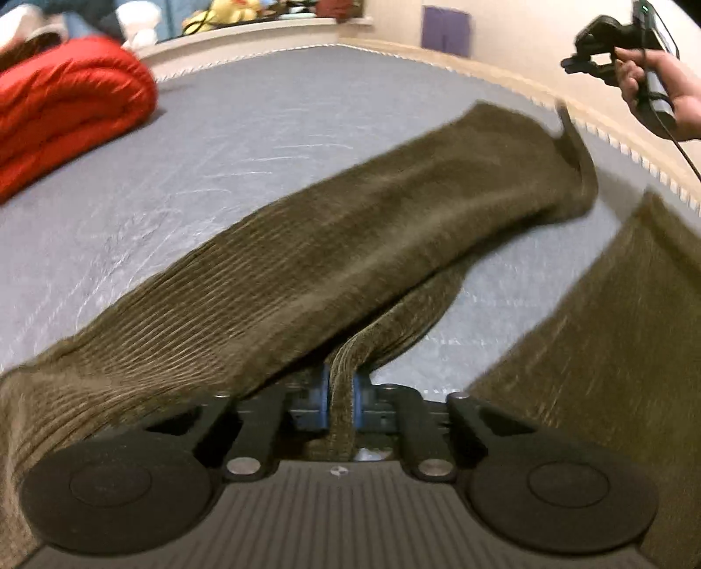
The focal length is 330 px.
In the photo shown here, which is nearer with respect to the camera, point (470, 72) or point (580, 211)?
point (580, 211)

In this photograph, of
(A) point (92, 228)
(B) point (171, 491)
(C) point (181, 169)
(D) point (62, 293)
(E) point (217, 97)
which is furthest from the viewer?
(E) point (217, 97)

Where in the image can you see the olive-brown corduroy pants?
(333,245)

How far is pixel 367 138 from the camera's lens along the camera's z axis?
15.39 inches

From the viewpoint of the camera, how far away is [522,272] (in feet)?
0.756

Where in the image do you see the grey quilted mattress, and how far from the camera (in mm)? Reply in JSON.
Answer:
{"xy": [228, 145], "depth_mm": 386}

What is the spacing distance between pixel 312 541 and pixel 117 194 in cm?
42.3

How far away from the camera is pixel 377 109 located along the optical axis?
479 millimetres

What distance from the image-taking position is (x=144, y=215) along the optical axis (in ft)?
0.942

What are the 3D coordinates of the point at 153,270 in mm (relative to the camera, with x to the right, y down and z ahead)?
(-153, -21, 235)

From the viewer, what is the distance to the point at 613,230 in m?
0.282

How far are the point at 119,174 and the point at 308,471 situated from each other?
1.550ft

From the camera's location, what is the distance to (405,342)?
0.587ft

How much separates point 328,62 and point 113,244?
862 mm

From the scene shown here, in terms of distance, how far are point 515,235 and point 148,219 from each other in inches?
13.71

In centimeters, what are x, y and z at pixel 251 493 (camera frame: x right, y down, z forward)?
(-1.8, 3.9, 5.5)

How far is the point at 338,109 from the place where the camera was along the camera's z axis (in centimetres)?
47.4

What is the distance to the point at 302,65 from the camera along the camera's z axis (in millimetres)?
759

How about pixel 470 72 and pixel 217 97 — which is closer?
pixel 217 97
